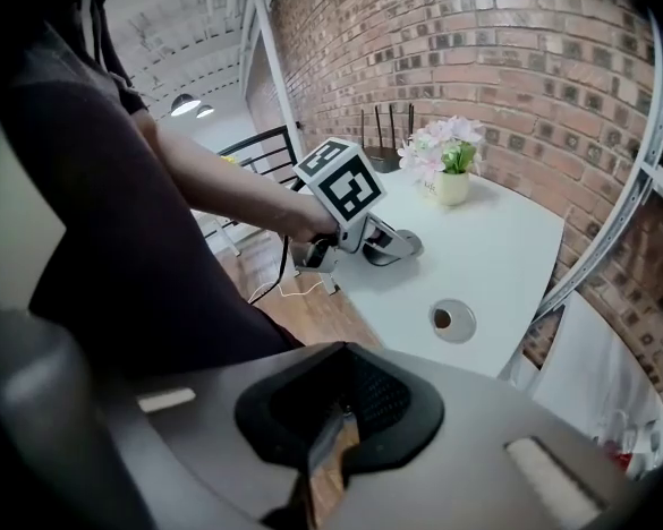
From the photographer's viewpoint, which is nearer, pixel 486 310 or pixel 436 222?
pixel 486 310

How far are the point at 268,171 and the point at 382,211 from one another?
1.890 m

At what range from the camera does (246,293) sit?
4.451 feet

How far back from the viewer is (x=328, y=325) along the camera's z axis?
102.1 cm

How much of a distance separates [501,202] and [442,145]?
0.850ft

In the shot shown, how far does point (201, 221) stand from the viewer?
0.781m

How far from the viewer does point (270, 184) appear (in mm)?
191

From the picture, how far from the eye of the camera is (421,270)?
0.825ft

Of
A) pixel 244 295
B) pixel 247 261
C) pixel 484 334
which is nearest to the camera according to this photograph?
pixel 484 334

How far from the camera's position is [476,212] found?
12.07 inches

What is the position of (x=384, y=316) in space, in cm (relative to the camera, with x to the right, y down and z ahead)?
(7.1, 7.0, 22.0)

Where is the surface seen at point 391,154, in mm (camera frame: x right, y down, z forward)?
(216, -410, 540)

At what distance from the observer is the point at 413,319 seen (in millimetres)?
205

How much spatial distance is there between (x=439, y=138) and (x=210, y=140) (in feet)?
17.947

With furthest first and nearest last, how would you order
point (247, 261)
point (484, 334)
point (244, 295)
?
point (247, 261), point (244, 295), point (484, 334)

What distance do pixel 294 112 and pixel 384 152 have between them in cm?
162.9

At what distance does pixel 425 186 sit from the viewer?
0.369 meters

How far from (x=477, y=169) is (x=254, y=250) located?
1861mm

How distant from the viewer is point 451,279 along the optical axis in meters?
0.226

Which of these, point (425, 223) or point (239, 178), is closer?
point (239, 178)

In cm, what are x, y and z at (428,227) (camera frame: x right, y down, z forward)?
(19.8, -7.7, 31.1)

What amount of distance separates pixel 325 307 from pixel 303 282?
0.961 feet
